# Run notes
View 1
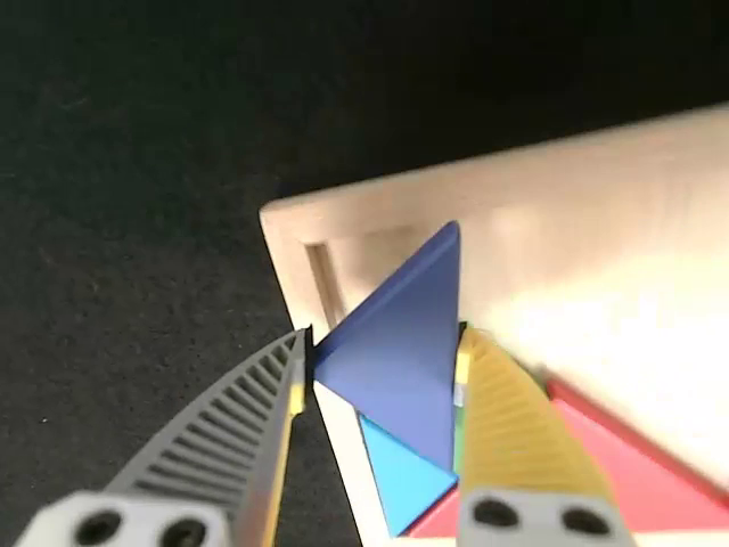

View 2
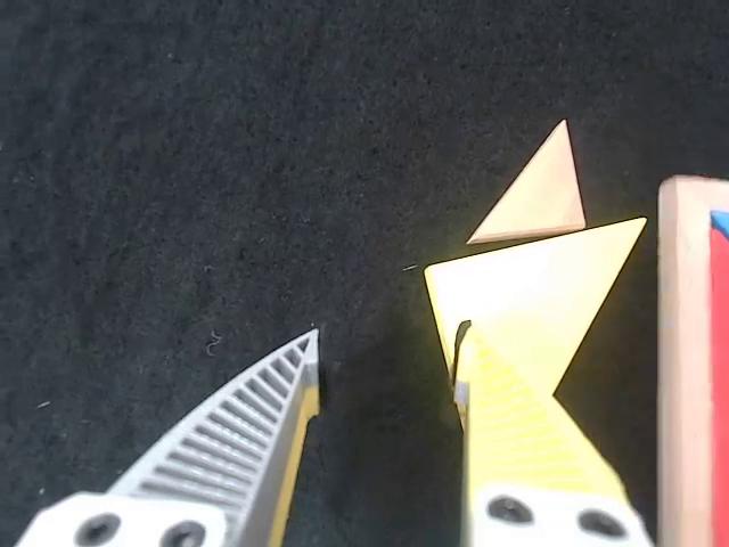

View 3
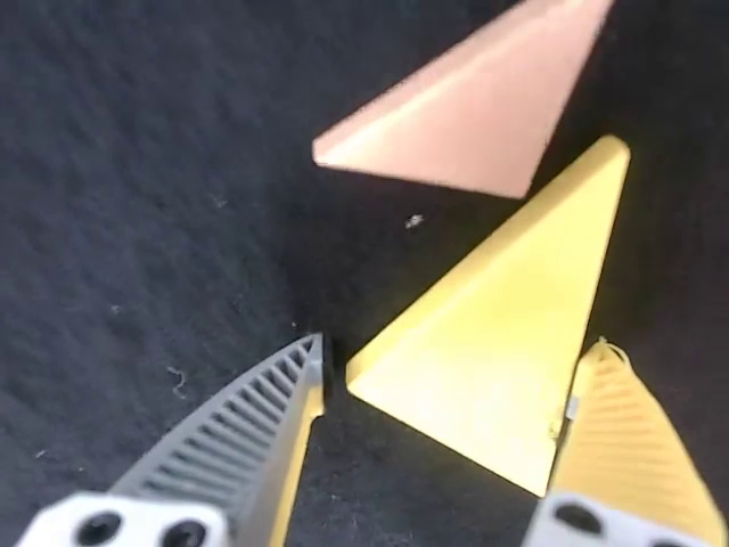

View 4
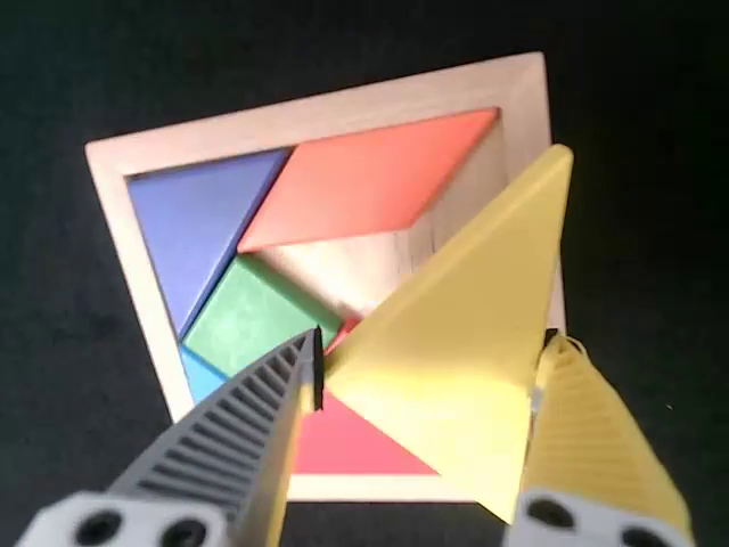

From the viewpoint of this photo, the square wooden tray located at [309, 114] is 13.2 centimeters away.
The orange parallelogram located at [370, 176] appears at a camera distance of 13.3 centimeters.
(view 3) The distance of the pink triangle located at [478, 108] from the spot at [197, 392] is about 8.2 centimeters.
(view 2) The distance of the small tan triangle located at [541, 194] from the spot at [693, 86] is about 6.4 centimeters.
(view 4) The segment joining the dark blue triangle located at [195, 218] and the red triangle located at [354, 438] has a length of 8.2 centimeters.
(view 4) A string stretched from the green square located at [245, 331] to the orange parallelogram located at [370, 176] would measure 6.0 centimeters.
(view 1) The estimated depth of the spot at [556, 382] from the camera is 13.6 centimeters.
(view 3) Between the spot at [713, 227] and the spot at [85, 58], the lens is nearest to the spot at [85, 58].
